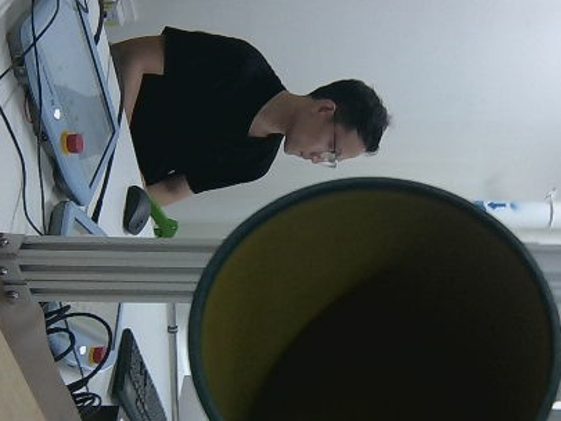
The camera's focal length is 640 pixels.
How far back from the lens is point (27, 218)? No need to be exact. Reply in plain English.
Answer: From the lens, point (27, 218) is about 92cm away.
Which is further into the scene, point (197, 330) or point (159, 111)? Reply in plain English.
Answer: Out of point (197, 330) and point (159, 111), the one further from the camera is point (159, 111).
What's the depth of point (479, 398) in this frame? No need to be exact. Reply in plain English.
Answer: From where the picture was taken, point (479, 398) is about 16cm away.
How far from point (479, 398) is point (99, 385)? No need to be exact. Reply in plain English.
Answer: Taking depth into account, point (99, 385) and point (479, 398) are 110cm apart.
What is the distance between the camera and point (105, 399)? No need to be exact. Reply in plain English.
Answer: From the look of it, point (105, 399) is 120cm from the camera.
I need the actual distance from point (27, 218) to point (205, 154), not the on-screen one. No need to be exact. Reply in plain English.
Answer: The 3D distance between point (27, 218) and point (205, 154) comes to 83cm.
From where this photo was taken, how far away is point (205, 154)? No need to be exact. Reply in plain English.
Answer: The depth at point (205, 154) is 172cm.
